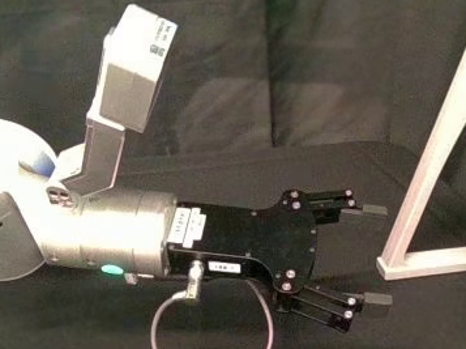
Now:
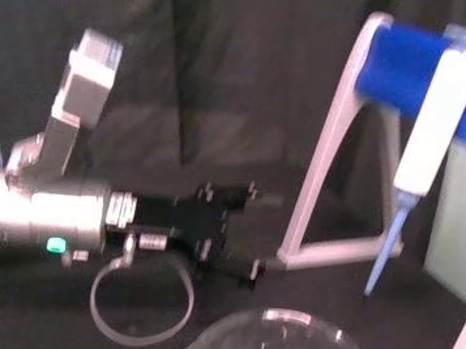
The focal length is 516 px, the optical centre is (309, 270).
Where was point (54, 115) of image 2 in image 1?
[92, 117]
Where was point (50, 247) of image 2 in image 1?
[106, 270]
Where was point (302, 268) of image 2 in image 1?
[407, 281]
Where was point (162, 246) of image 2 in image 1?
[236, 272]
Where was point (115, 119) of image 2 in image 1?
[202, 96]
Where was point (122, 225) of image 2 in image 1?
[188, 244]
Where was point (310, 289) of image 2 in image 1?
[416, 310]
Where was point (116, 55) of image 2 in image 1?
[167, 38]
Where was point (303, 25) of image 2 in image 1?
out of view
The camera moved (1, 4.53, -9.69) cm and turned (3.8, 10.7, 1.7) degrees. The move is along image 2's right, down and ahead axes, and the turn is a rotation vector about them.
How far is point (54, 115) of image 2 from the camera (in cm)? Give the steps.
Same point in image 1: (92, 117)
Lens distortion: small
Without the rotation = (92, 117) rotated by (-3.8, -10.7, -1.7) degrees = (-32, 148)
Parallax in x = -32 - 54 = -86 px
Pixels from centre = -32 - 309 = -341 px
Depth = (focal length · move right - pixels from centre · move ahead) / parallax = (516 · 1 - (-341) · (-9.69)) / (-86) = (516 - 3304.29) / (-86) = -2788.29 / (-86) = 32.4 cm
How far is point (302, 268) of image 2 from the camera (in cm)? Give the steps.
Same point in image 1: (407, 281)
Lens distortion: small
Without the rotation = (407, 281) rotated by (-3.8, -10.7, -1.7) degrees = (310, 313)
Parallax in y = 313 - 268 = 45 px
Pixels from centre = 313 - 270 = 43 px
Depth = (focal length · move down - pixels from centre · move ahead) / parallax = (516 · 4.53 - 43 · (-9.69)) / 45 = (2337.48 - (-416.67)) / 45 = 2754.15 / 45 = 61.2 cm
